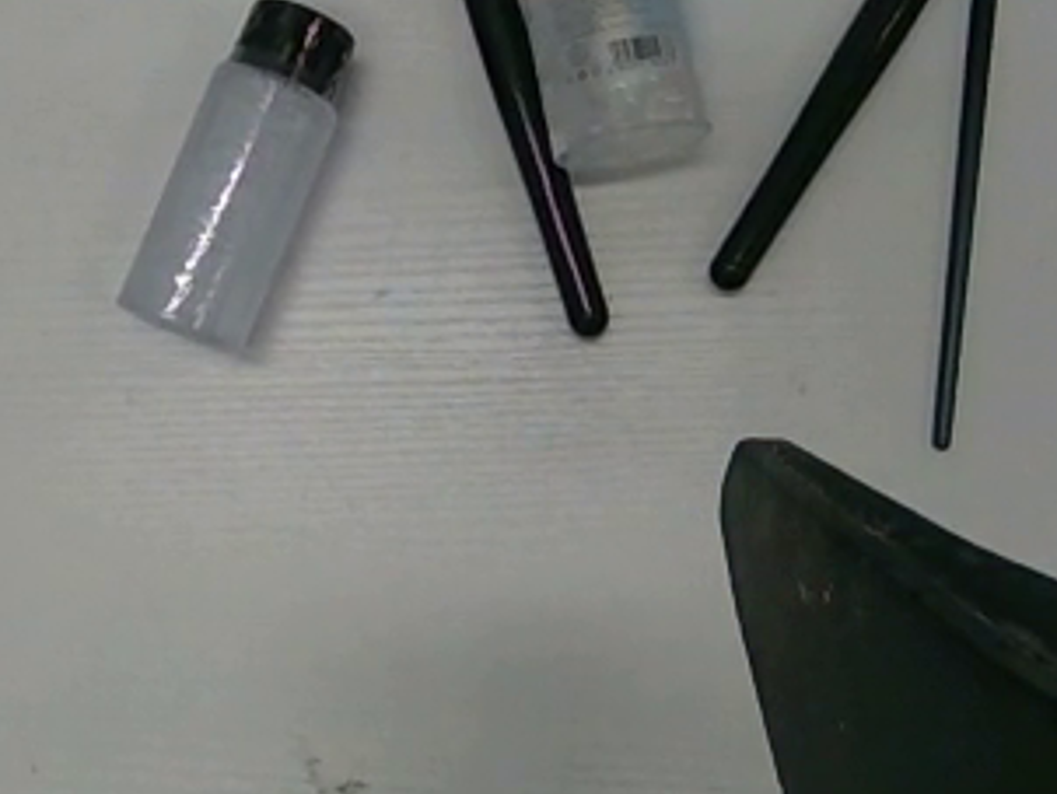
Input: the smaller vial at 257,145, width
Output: 3.4 cm.
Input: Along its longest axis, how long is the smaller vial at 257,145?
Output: 8.9 cm.
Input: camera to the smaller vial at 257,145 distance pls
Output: 34.8 cm.
